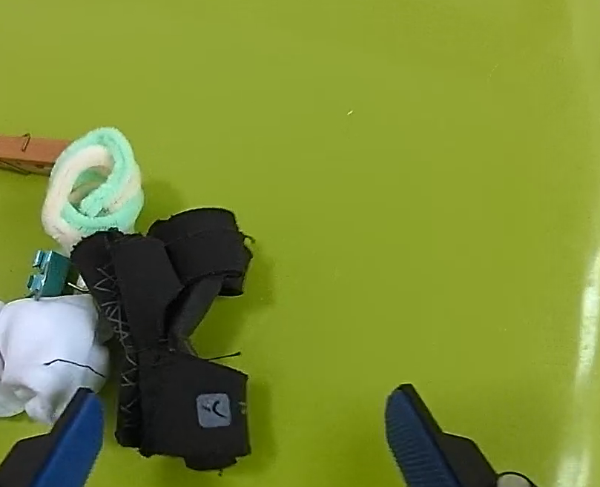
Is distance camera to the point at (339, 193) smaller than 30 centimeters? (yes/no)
Yes
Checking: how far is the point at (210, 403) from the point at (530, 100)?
About 20.4 centimeters
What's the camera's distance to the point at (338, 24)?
About 20.9 centimeters
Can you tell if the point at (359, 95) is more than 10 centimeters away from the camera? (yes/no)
Yes
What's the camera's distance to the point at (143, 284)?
About 12.2 centimeters
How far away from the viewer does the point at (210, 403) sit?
About 11.7 centimeters
